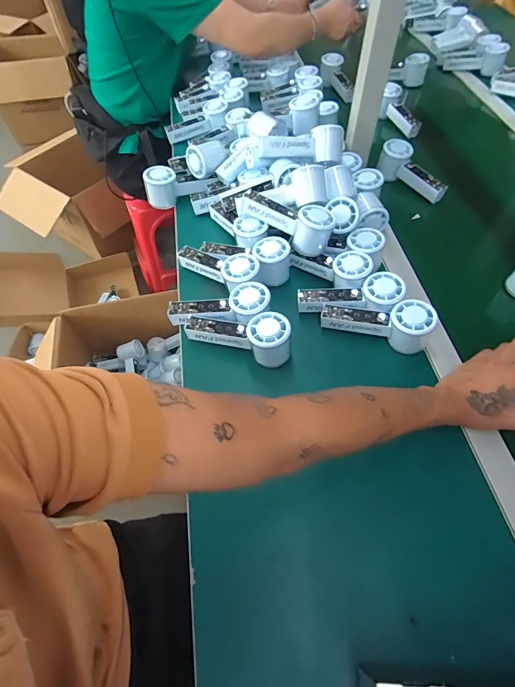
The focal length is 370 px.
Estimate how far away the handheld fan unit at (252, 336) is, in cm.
51.3
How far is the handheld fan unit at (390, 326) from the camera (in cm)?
51.8
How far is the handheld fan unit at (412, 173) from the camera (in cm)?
72.5
